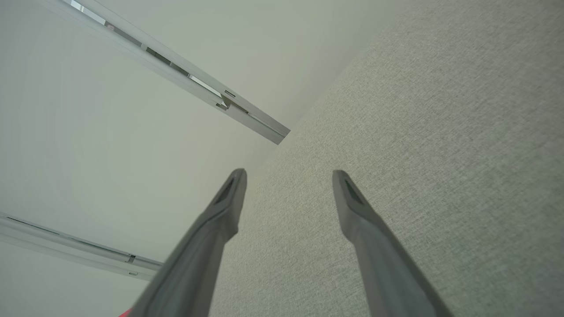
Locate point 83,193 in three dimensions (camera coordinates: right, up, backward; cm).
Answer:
(-80.7, -14.5, -85.6)

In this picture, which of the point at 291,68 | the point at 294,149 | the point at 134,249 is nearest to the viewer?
the point at 294,149

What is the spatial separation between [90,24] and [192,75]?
0.287 meters

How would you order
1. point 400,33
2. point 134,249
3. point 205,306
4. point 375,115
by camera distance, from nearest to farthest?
point 205,306, point 375,115, point 400,33, point 134,249

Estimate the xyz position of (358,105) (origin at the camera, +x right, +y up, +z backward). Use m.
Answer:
(0.099, 0.067, -0.280)

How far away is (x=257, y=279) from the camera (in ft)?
0.910

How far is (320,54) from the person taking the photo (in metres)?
0.642

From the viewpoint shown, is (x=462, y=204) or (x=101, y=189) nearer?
(x=462, y=204)

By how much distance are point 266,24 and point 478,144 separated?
0.595 m

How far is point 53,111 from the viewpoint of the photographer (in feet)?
2.211

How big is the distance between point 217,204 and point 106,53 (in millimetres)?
774

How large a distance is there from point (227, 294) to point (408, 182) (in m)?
0.299

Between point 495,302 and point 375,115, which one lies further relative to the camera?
point 375,115

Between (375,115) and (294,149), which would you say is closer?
(375,115)

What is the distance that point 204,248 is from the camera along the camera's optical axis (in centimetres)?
6.8

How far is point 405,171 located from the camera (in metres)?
0.183

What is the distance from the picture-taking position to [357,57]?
14.45 inches

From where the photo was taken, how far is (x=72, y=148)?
0.751 m

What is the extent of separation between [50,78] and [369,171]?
36.24 inches

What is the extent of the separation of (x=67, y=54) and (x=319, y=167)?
796mm

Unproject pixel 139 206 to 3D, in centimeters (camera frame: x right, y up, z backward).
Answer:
(-61.8, -21.4, -92.9)

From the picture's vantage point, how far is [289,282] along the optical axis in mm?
230

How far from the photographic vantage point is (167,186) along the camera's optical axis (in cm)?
88.2
